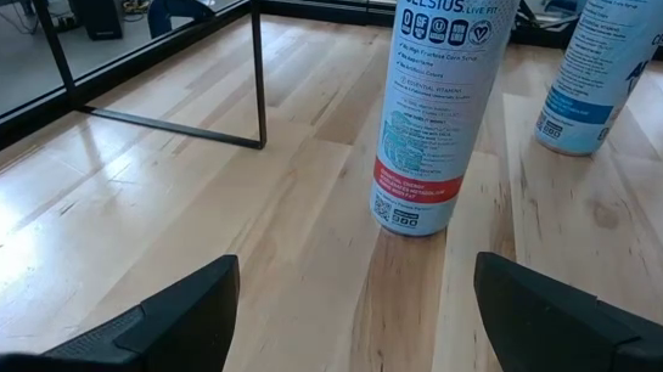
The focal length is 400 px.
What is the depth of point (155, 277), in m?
0.23
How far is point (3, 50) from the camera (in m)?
2.75
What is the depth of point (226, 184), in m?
0.30
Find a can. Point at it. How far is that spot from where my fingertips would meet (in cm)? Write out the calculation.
Where the fingertips would meet: pixel (357, 275), depth: about 11.0 cm
Can: pixel (454, 16), depth: about 17.1 cm
Forward = object depth - fingertip depth = 17.1 - 11.0 = 6.1 cm
Right of the fingertips: about 4.8 cm
Down from the fingertips: about -10.2 cm
Total distance = sqrt(forward^2 + right^2 + down^2) = sqrt(6.1^2 + 4.8^2 + (-10.2)^2) = 12.8 cm
